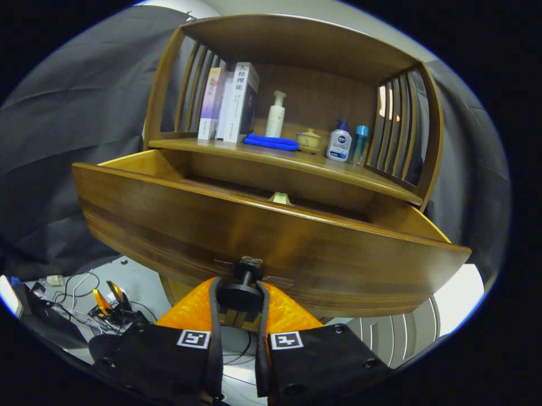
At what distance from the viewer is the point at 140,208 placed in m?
0.139

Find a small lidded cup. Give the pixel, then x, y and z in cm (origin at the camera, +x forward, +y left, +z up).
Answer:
(309, 140), at (48.8, -11.2, 20.2)

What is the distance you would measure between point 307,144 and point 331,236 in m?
0.431

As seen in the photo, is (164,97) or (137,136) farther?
(137,136)

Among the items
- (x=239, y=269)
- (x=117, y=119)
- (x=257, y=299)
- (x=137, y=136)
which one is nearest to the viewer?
(x=257, y=299)

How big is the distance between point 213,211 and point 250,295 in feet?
0.250

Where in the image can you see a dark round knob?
[241,292]

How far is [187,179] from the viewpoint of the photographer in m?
0.418

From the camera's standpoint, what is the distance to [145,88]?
1.999ft

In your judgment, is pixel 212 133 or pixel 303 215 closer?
pixel 303 215

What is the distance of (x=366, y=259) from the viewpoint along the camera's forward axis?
13.5 centimetres

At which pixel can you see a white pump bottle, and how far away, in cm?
(276, 114), 46.1 cm

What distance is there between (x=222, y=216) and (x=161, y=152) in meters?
0.281

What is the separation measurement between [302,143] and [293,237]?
435 mm

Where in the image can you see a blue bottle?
[359, 143]

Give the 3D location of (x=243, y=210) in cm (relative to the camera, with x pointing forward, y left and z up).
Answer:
(12.8, 1.9, -0.6)

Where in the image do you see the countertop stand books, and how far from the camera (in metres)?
[236,101], 0.375 metres

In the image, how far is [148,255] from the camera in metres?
0.160

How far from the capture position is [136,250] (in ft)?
0.526

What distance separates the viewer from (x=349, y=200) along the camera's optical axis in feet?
1.442

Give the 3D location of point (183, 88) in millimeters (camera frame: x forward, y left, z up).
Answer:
(321, 191, 320)

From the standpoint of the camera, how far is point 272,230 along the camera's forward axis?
0.132 metres

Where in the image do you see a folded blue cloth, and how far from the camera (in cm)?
(270, 141), 44.1 cm
